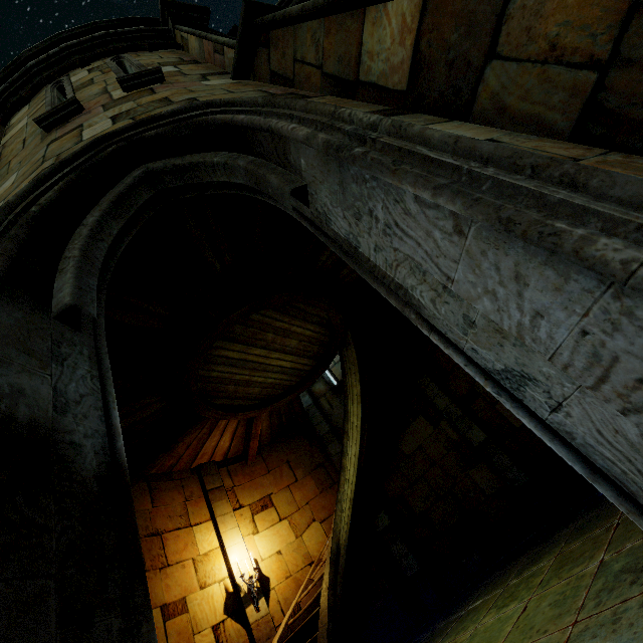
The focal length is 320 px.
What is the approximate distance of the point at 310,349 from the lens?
7699 mm

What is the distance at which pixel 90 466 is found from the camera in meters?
1.22

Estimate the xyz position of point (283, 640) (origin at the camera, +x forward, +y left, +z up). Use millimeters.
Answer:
(6406, 751, -6356)

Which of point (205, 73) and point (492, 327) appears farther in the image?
point (205, 73)

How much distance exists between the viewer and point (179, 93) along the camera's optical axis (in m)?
3.22

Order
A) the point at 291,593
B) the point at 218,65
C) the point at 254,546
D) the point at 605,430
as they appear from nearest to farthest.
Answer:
the point at 605,430
the point at 218,65
the point at 291,593
the point at 254,546

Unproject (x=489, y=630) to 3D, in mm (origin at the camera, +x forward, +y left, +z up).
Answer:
(4121, -2157, -3960)

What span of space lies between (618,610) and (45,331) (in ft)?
14.3

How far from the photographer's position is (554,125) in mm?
1453

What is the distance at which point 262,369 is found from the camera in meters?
7.20

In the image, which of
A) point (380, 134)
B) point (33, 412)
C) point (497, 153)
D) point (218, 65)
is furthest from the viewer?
point (218, 65)

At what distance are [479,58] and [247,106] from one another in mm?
1374

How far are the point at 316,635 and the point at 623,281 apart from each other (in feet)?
22.3

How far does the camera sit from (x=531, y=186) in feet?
2.95

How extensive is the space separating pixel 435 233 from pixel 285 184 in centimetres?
107

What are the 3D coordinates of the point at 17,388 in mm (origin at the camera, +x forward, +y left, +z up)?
(1175, 1111, -244)

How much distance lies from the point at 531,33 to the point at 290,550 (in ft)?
32.2

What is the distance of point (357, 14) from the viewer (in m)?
2.21

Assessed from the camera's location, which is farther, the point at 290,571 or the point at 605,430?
the point at 290,571

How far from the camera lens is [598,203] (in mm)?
798

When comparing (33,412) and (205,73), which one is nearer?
(33,412)

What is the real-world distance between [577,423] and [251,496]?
371 inches
